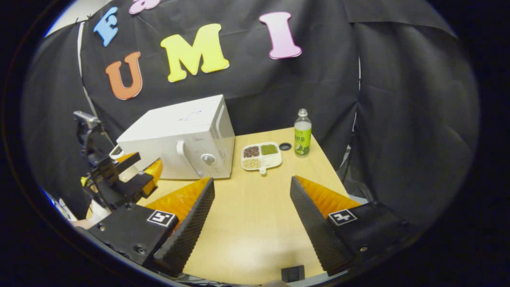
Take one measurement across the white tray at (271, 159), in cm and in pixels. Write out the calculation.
Real size ≈ 16.3 cm
Edge pixels: (241, 161), (281, 156)
Size in pixels = √((281 - 241)² + (161 - 156)²) = 40 px
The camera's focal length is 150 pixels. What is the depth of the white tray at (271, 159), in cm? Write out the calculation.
Depth = focal length · real size / size in pixels = 150 · 16.3 / 40 = 61.1 cm
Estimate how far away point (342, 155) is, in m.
1.07
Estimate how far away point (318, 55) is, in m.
0.70
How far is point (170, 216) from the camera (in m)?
0.06
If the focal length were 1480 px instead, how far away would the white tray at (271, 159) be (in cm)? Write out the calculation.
Depth = focal length · real size / size in pixels = 1480 · 16.3 / 40 = 603.1 cm
